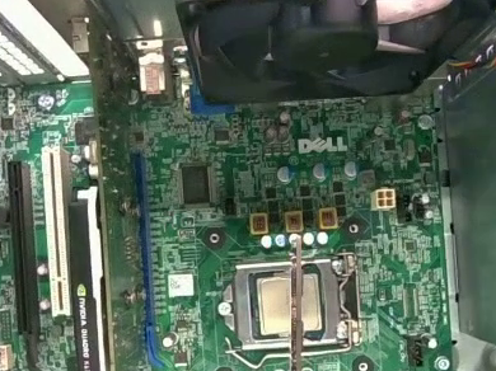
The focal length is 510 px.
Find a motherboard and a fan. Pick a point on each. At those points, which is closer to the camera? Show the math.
Motherboard: pixel (148, 217), depth ≈ 26.8 cm
Fan: pixel (349, 32), depth ≈ 16.1 cm
Comparison: 16.1 < 26.8
Answer: fan
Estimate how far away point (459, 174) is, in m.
0.271
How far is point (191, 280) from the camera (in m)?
0.271
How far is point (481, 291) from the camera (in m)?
0.256
